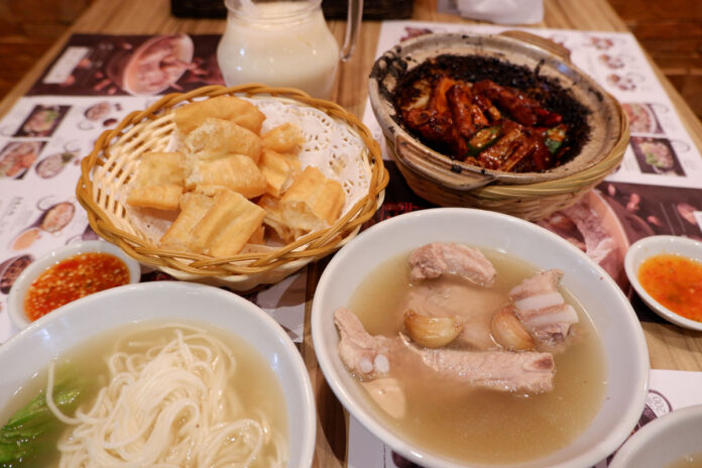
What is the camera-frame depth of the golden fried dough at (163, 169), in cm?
33.4
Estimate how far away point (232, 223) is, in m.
0.29
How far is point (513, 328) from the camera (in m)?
0.28
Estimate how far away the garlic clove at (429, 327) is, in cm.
27.8
